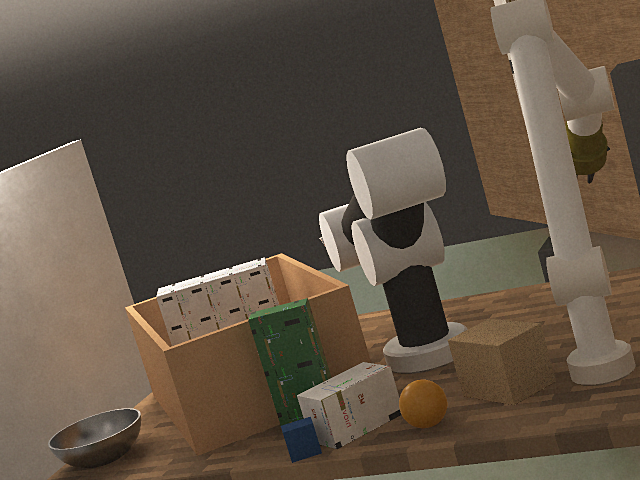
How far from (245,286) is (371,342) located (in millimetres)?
256

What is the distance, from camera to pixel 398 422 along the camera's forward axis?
6.069ft

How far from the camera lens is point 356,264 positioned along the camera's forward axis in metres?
2.24

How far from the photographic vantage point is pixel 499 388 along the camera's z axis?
1.80 m

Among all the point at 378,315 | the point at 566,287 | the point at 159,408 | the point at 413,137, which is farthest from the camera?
the point at 378,315

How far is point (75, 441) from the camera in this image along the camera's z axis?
2.11 metres

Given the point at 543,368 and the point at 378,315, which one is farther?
the point at 378,315

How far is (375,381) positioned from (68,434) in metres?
0.56

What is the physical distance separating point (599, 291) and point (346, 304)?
1.372 feet

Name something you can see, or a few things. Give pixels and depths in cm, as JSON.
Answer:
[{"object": "bowl", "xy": [94, 433], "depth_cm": 212.3}, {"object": "box", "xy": [351, 404], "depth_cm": 182.7}]

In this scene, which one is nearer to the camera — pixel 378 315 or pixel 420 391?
pixel 420 391

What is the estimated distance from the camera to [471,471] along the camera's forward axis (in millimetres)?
3832

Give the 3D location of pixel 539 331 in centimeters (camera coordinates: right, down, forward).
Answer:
(30.6, 12.7, 181.0)

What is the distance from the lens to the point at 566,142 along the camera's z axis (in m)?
1.78

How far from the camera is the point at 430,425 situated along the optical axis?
1.78m

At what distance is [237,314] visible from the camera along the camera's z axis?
7.165 feet

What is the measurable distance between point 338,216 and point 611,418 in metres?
0.71

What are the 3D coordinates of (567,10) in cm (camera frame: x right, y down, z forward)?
(108.3, -100.4, 568.8)
